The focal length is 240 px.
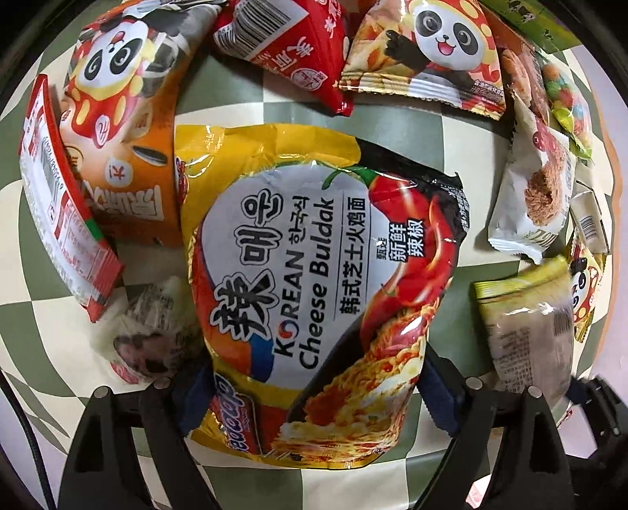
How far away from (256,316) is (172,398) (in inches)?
1.74

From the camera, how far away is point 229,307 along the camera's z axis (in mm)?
81

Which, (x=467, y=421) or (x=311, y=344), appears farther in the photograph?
(x=311, y=344)

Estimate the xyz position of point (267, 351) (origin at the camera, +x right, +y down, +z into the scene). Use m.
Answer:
(-0.017, 0.030, 0.081)

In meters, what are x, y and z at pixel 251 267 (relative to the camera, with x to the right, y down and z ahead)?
(-0.022, 0.000, 0.081)

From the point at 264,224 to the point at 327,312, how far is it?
0.04 meters

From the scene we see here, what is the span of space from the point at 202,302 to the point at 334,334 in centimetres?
4.9

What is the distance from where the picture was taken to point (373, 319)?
0.259 ft

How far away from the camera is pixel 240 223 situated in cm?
8.2

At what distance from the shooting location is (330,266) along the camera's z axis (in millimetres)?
79

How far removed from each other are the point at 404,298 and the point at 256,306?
0.05 metres

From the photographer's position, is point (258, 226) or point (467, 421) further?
point (258, 226)

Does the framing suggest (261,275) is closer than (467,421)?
No

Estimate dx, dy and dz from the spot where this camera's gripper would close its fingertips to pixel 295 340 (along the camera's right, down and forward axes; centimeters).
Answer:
(-0.7, -0.9, -5.0)

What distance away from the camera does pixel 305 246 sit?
3.15 inches

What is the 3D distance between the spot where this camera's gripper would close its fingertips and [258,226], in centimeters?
7.2

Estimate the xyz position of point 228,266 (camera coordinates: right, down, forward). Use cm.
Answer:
(-3.1, 0.0, 8.1)

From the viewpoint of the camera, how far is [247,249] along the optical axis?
81 millimetres

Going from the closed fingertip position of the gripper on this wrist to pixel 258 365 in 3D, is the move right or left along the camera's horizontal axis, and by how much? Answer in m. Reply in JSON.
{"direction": "left", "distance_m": 0.021}

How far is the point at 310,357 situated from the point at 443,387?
0.170 ft

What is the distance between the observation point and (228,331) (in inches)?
3.19

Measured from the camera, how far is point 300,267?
80 millimetres

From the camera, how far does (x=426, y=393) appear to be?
0.273 feet
